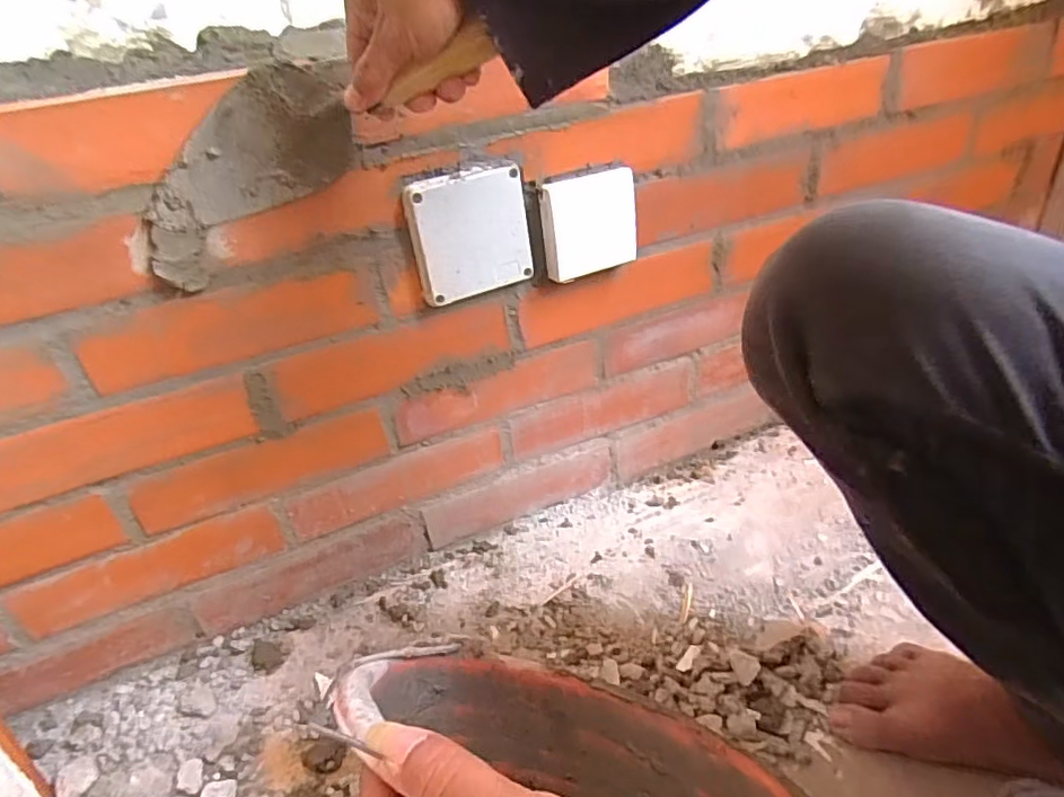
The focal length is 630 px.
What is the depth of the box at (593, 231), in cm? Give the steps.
Edges: (587, 171), (587, 277)
Actual size ≈ 9.9 cm
Size in pixels = 277 - 171 = 106 px
Distance = focal length * actual size / size in pixels = 630 * 9.9 / 106 = 58.8 cm
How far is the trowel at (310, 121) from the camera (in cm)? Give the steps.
Edges: (207, 229), (476, 22)
Actual size ≈ 23.2 cm
Size in pixels = sqrt((476 - 207)^2 + (229 - 22)^2) = 339 px
Distance = focal length * actual size / size in pixels = 630 * 23.2 / 339 = 43.1 cm
